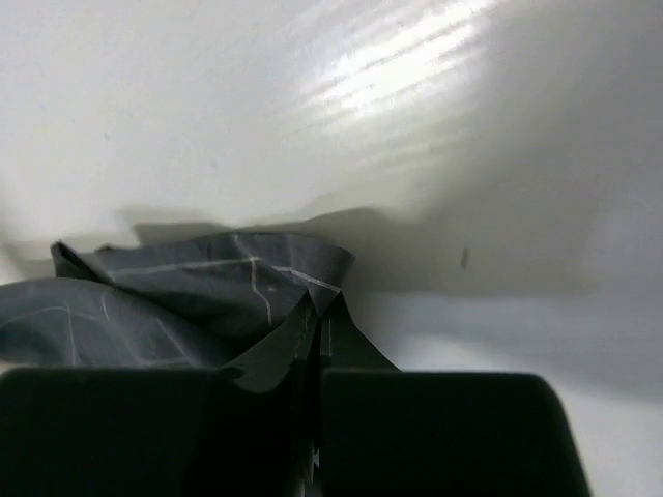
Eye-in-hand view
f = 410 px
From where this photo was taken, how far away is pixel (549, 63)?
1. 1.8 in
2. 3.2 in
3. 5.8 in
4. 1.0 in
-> 2
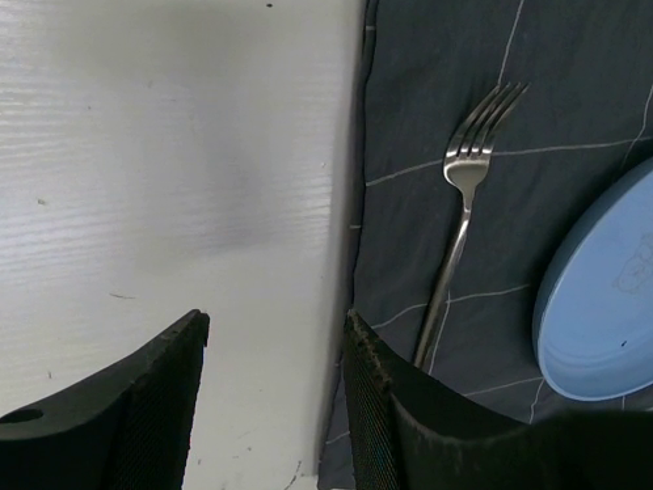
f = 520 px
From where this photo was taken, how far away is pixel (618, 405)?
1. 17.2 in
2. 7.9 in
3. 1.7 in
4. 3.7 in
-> 1
